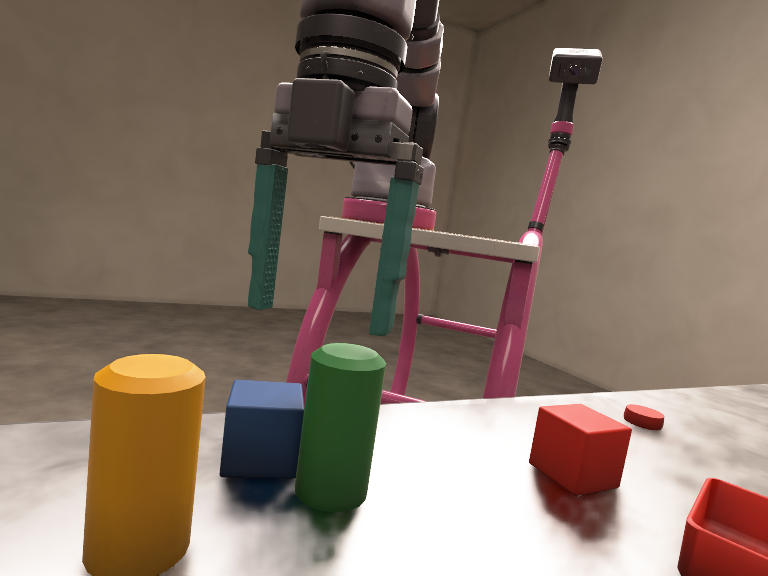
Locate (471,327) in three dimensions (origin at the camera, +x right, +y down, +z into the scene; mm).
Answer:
(274, 124, 1469)

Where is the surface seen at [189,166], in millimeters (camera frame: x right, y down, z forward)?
(-1804, -1127, 4358)

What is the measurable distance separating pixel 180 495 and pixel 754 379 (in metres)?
3.45

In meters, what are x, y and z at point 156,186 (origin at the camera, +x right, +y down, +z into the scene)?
(-2.067, -0.922, 4.267)

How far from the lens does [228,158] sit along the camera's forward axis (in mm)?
4493

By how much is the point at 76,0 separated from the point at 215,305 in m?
2.76

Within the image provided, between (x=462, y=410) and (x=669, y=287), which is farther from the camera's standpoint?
(x=669, y=287)

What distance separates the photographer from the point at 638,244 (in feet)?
11.41

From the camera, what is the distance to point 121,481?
207mm

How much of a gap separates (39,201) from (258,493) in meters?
4.64

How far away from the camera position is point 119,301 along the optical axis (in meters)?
4.27

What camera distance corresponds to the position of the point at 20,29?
3665 millimetres

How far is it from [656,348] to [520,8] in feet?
11.75

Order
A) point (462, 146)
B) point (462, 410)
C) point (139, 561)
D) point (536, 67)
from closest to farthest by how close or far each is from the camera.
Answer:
point (139, 561)
point (462, 410)
point (536, 67)
point (462, 146)

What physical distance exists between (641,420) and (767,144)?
3191 millimetres

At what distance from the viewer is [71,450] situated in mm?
313

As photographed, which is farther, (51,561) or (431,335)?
(431,335)

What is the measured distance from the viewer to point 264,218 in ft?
1.04

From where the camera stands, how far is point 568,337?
13.085ft

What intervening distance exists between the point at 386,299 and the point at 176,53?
475.3cm

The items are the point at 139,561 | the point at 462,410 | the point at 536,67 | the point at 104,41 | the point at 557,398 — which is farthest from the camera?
the point at 536,67

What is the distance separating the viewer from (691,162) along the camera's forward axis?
3.18 m
